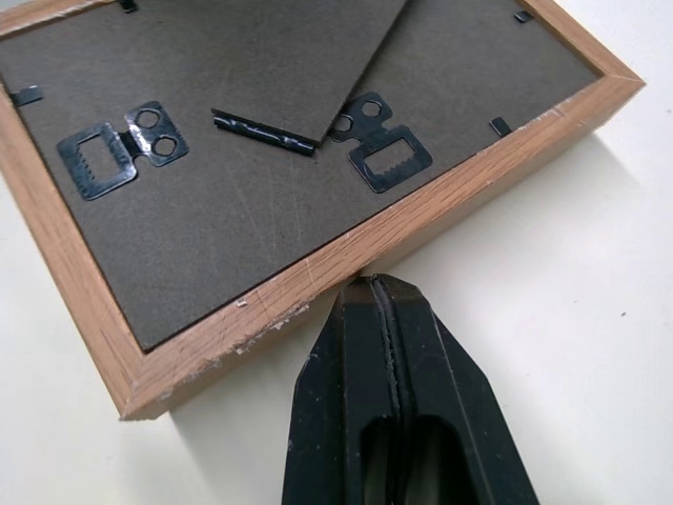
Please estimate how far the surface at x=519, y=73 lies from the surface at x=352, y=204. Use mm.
70 millimeters
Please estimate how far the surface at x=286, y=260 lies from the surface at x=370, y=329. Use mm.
32 millimeters
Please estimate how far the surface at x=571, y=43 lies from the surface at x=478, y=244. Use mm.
67 millimeters
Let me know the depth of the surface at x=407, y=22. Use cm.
12.5 centimeters
